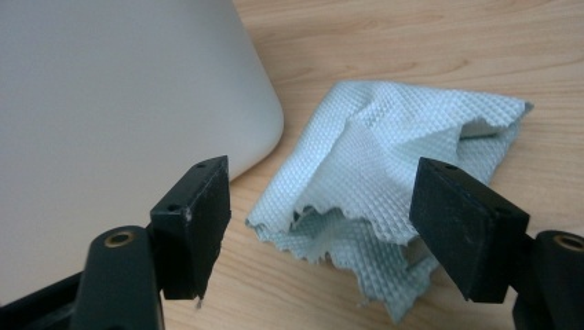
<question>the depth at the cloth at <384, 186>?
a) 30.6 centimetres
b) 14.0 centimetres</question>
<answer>b</answer>
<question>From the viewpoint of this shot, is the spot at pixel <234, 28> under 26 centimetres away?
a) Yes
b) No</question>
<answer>a</answer>
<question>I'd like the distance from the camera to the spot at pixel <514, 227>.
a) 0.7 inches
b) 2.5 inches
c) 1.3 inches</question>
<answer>b</answer>
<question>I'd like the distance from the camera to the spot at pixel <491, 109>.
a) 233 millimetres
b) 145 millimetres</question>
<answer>b</answer>
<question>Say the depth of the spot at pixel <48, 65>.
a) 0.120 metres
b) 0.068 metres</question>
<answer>a</answer>
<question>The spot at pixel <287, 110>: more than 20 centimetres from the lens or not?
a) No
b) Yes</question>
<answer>b</answer>
